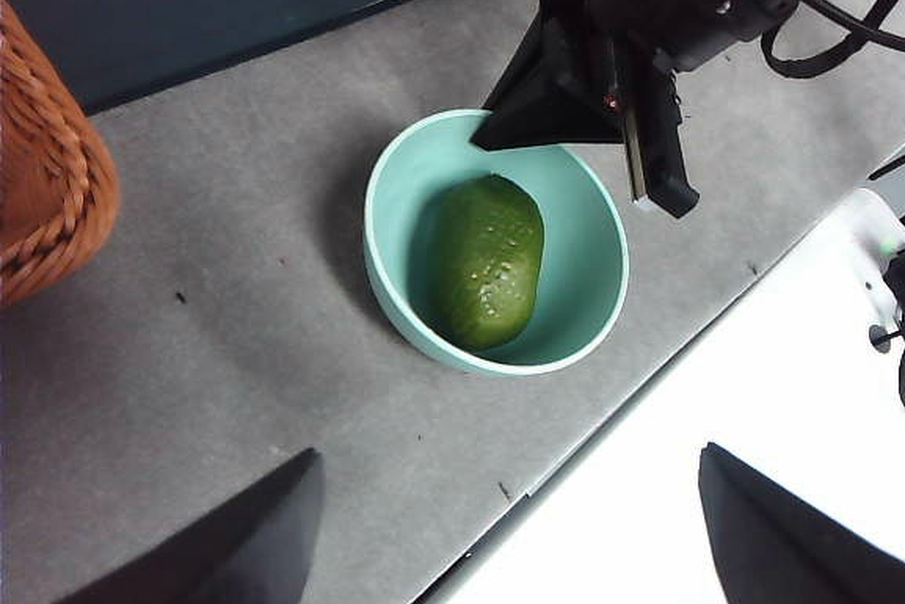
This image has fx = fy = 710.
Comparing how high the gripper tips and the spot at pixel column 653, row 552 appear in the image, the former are higher.
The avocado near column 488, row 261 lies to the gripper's left.
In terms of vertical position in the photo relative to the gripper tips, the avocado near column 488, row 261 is further up.
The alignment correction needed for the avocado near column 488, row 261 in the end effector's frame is 1 centimeter to the left and 2 centimeters down.
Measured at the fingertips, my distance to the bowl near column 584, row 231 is 23 centimeters.
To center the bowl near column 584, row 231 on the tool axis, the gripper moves 3 centimeters right and 2 centimeters down.
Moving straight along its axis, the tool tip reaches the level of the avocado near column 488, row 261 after 18 centimeters.
